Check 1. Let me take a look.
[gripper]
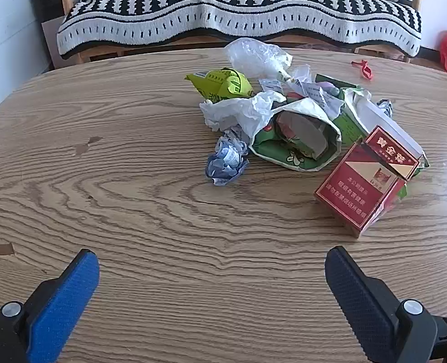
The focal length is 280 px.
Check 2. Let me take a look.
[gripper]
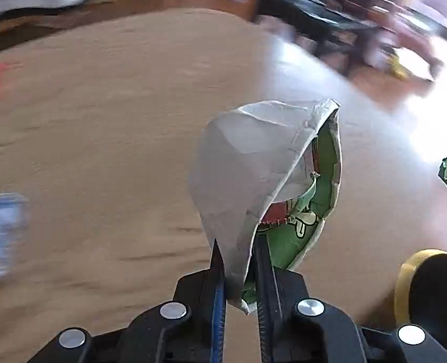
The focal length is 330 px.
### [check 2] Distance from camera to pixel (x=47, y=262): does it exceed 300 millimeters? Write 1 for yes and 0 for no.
0

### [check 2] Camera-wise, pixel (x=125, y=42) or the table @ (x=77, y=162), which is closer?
the table @ (x=77, y=162)

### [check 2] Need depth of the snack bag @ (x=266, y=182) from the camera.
96 millimeters

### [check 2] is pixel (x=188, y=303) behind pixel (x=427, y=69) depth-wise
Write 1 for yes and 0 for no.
0

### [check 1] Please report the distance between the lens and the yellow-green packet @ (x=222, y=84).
307 millimeters

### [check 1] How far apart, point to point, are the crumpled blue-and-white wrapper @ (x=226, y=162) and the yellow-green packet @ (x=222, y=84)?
110 millimeters

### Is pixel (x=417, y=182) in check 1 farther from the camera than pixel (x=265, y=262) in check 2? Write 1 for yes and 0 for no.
1

